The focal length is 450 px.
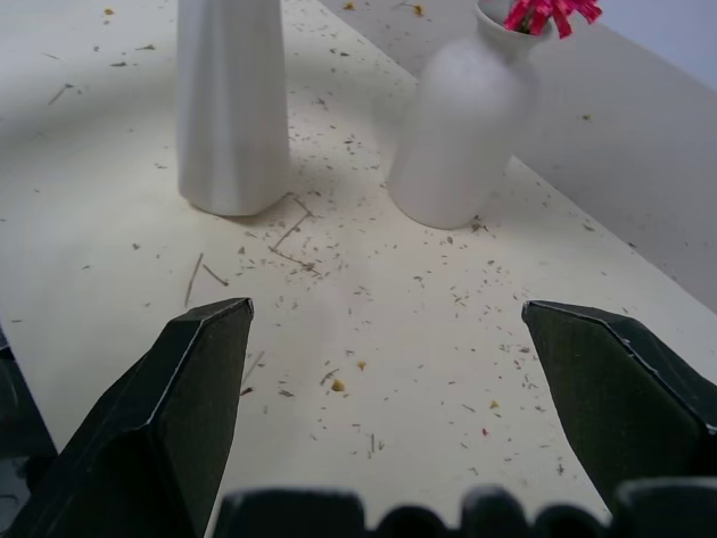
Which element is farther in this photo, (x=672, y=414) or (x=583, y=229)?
(x=583, y=229)

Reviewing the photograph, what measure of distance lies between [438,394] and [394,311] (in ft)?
0.18

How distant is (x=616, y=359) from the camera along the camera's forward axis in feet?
0.25

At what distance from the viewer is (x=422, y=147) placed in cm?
28.7

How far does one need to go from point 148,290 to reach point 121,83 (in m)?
0.20

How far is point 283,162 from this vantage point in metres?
0.28

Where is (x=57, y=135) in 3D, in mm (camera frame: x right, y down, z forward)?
(-206, -91, 301)

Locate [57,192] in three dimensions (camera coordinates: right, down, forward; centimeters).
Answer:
(-18.6, -4.7, 27.3)

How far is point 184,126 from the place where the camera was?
0.810 feet

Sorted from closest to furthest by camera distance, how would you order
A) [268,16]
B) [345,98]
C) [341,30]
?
[268,16], [345,98], [341,30]

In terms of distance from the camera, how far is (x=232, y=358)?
9.0cm

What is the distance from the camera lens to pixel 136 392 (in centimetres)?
6.2

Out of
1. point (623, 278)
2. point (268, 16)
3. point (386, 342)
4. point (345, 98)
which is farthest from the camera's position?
point (345, 98)

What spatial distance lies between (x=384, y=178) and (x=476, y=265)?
0.326ft

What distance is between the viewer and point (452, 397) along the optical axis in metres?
0.25

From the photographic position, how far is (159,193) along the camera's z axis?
0.29m

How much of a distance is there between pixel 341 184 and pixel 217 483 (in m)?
0.28

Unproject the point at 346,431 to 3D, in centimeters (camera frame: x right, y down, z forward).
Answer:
(-0.6, 8.2, 22.6)

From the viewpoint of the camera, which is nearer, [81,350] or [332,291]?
[81,350]

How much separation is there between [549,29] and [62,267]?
0.29m

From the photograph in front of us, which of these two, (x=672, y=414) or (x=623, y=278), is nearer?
(x=672, y=414)

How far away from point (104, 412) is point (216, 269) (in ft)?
0.70

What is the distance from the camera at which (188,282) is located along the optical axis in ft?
0.84
